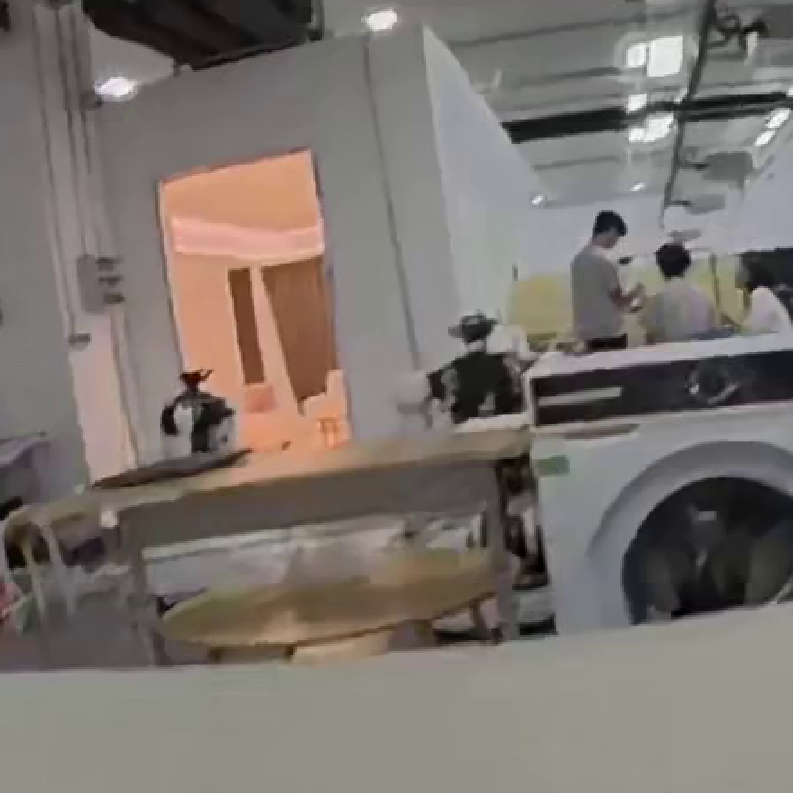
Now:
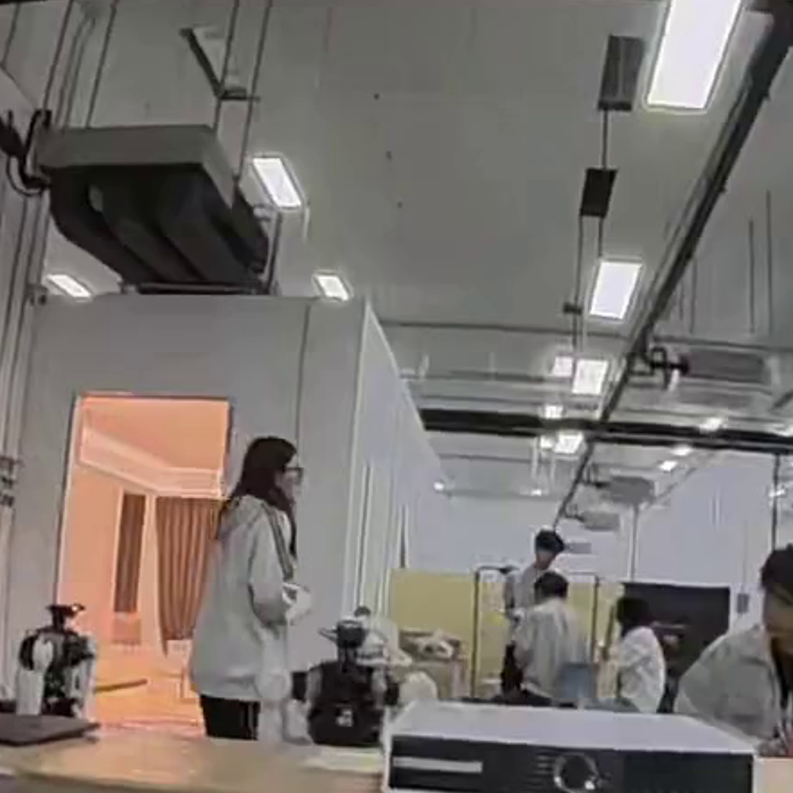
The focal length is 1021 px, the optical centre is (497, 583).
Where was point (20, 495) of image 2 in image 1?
[127, 290]
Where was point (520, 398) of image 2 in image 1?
[601, 92]
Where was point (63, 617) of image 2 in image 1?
[195, 382]
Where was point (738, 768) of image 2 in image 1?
out of view
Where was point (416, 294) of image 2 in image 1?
[473, 11]
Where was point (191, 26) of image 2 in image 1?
out of view
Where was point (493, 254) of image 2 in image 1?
out of view
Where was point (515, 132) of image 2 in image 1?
out of view
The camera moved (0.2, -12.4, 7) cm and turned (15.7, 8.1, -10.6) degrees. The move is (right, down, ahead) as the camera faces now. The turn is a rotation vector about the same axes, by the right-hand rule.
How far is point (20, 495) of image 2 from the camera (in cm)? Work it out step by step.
Match in image 1: (127, 290)
Lens distortion: too large to triangulate
Depth ≈ 644.2 cm
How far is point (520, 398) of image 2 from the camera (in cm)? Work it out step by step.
Match in image 1: (601, 92)
Lens distortion: too large to triangulate
Depth ≈ 943.8 cm
